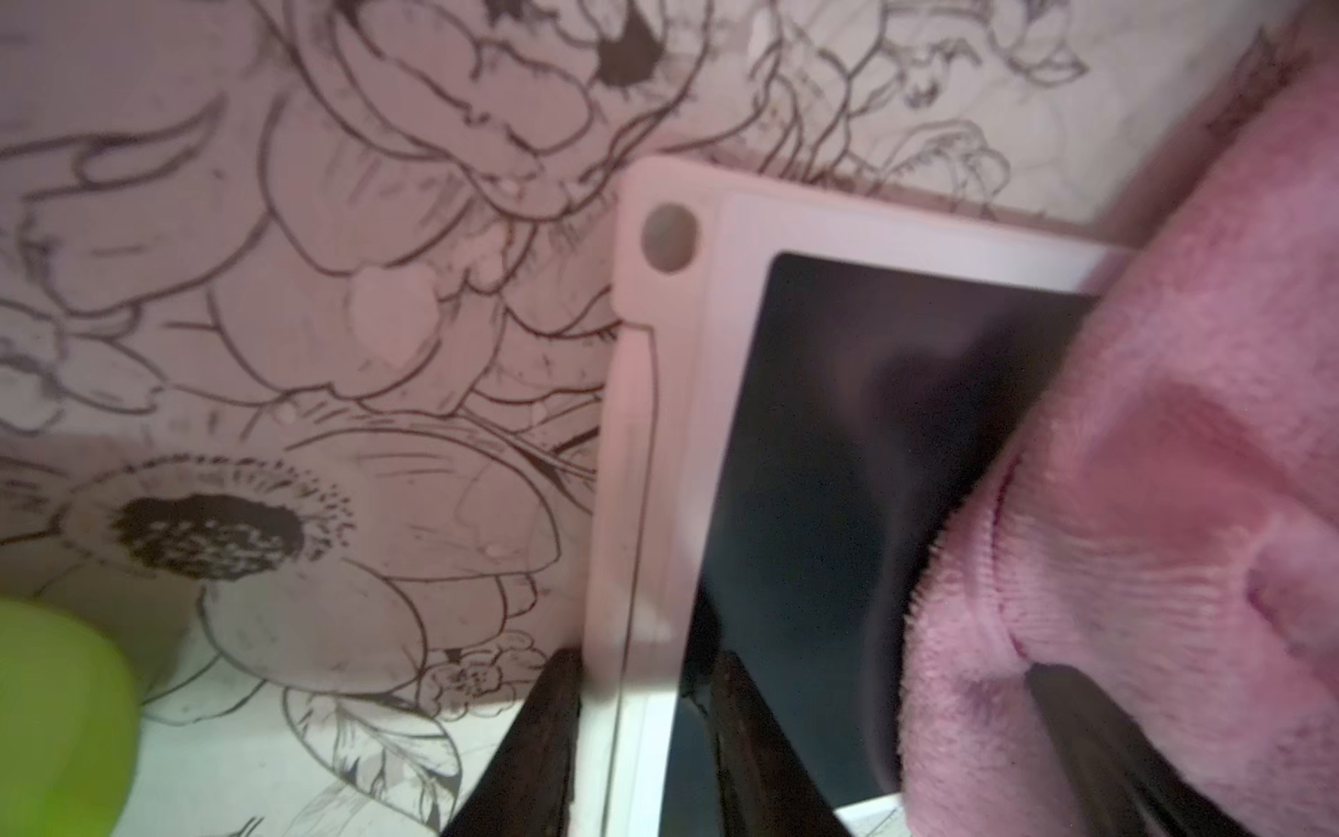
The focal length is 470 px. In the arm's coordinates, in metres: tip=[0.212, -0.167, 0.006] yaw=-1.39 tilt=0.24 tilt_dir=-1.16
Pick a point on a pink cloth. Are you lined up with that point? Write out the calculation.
Pink cloth: at (1183, 573)
Spot straight below the gripper: (648, 674)
Error right in the image ≈ 0.074 m
Error up in the image ≈ 0.035 m
Image right, in the arm's axes = (cos(yaw), sin(yaw)) = (cos(-1.39), sin(-1.39)) = (0.180, -0.984)
Image up, in the arm's axes = (-sin(yaw), cos(yaw)) = (0.984, 0.180)
Move = error right * image right + error up * image up = 0.074 * (0.180, -0.984) + 0.035 * (0.984, 0.180) = (0.048, -0.067) m
New position = tip + move = (0.212, -0.167) + (0.048, -0.067) = (0.260, -0.234) m
Length of the move = sqrt(0.048^2 + (-0.067)^2) = 0.082 m
Lined up (within 0.02 m)? 0.082 >= 0.02, so no
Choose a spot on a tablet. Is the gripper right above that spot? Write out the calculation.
Tablet: at (844, 335)
Spot straight below the gripper: (648, 674)
Error right in the image ≈ 0.032 m
Error up in the image ≈ 0.064 m
Image right, in the arm's axes = (cos(yaw), sin(yaw)) = (cos(-1.39), sin(-1.39)) = (0.180, -0.984)
Image up, in the arm's axes = (-sin(yaw), cos(yaw)) = (0.984, 0.180)
Move = error right * image right + error up * image up = 0.032 * (0.180, -0.984) + 0.064 * (0.984, 0.180) = (0.069, -0.020) m
New position = tip + move = (0.212, -0.167) + (0.069, -0.020) = (0.281, -0.187) m
Length of the move = sqrt(0.069^2 + (-0.020)^2) = 0.072 m
Lined up (within 0.02 m)? 0.072 >= 0.02, so no
